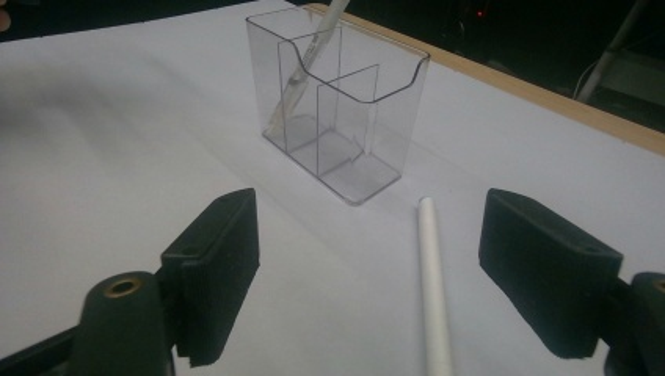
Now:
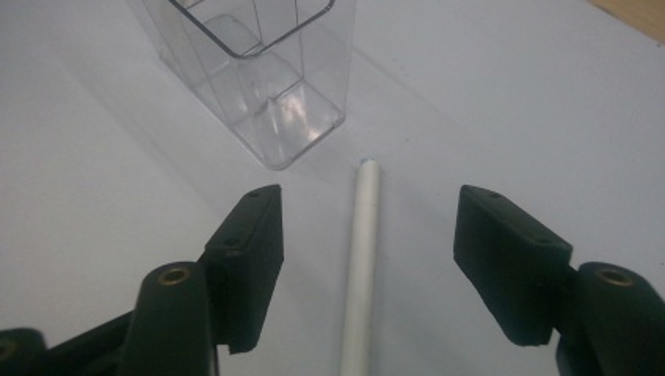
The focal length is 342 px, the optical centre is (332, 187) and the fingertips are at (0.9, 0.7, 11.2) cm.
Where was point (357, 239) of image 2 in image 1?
[425, 248]
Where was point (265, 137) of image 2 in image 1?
[346, 183]
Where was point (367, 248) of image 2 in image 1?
[435, 254]
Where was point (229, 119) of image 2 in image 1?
[318, 172]
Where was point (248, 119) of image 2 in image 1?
[333, 171]
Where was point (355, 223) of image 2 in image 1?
[422, 238]
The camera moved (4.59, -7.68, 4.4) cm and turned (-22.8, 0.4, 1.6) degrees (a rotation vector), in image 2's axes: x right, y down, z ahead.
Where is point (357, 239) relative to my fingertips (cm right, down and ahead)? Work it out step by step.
Match in image 1: (425, 248)
Lens distortion: small
With the camera's turn undone = (425, 248) rotated by (22.8, -0.4, -1.6) degrees = (423, 107)
Parallax in y = 107 - 239 = -132 px
Pixels from centre = 107 - 187 = -80 px
Depth = (focal length × move down - pixels from centre × move ahead) / parallax = (342 × (-7.68) - (-80) × 4.4) / (-132) = (-2626.56 - (-352)) / (-132) = -2274.56 / (-132) = 17.2 cm
Right of the camera = (x - centre x) × depth / focal length = (357 - 332) × 17.2 / 342 = 1.3 cm
Down from the camera = (y - centre y) × depth / focal length = (239 - 187) × 17.2 / 342 = 2.6 cm
Offset = (right, down, depth) - fingertips = (1.3, 2.6, 17.2) - (0.9, 0.7, 11.2) = (0.4, 1.9, 6.0) cm
Between the fingers? no
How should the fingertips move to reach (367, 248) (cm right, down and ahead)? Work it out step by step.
Match in image 1: (435, 254)
Lens distortion: small
With the camera's turn undone = (435, 254) rotated by (22.8, -0.4, -1.6) degrees = (433, 113)
Parallax in y = 113 - 248 = -135 px
Pixels from centre = 113 - 187 = -74 px
Depth = (focal length × move down - pixels from centre × move ahead) / parallax = (342 × (-7.68) - (-74) × 4.4) / (-135) = (-2626.56 - (-325.6)) / (-135) = -2300.96 / (-135) = 17.0 cm
Right of the camera = (x - centre x) × depth / focal length = (367 - 332) × 17.0 / 342 = 1.7 cm
Down from the camera = (y - centre y) × depth / focal length = (248 - 187) × 17.0 / 342 = 3.0 cm
Offset = (right, down, depth) - fingertips = (1.7, 3.0, 17.0) - (0.9, 0.7, 11.2) = (0.8, 2.3, 5.8) cm
Between the fingers? no
